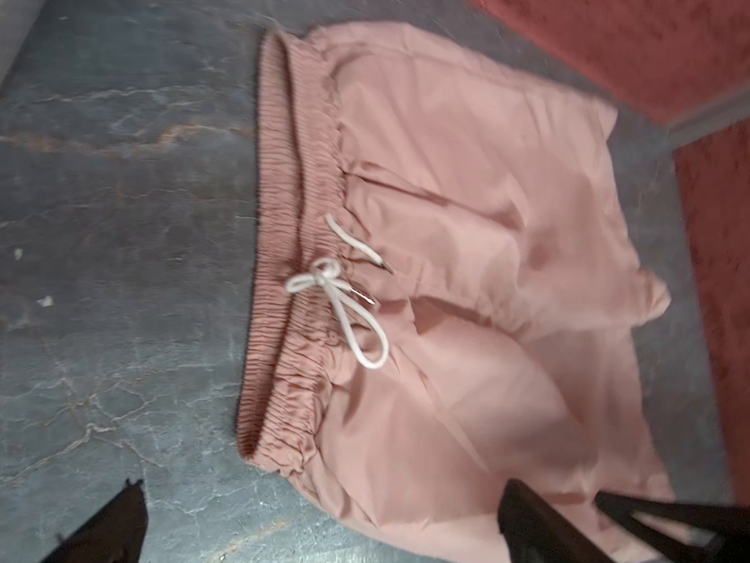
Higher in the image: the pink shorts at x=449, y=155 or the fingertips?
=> The pink shorts at x=449, y=155
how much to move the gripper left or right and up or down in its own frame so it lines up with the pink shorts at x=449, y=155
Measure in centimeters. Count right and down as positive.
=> (13.8, -4.4)
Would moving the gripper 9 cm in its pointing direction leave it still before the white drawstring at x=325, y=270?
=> Yes
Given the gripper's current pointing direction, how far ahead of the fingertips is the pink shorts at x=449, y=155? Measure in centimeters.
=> 33.9
